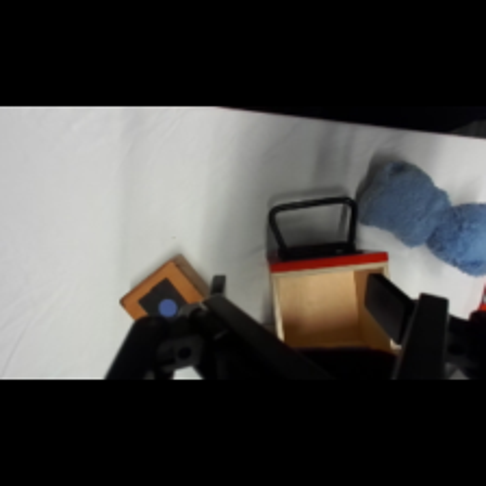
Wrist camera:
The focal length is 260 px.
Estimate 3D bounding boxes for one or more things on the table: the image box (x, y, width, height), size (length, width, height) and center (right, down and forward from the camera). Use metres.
blue fluffy ball: [360, 163, 91, 84], [0.085, 0.076, 0.057], [0.183, -0.047, 0.311] m
orange wooden block: [122, 256, 86, 65], [0.096, 0.062, 0.037], [-0.098, 0.065, 0.344] m

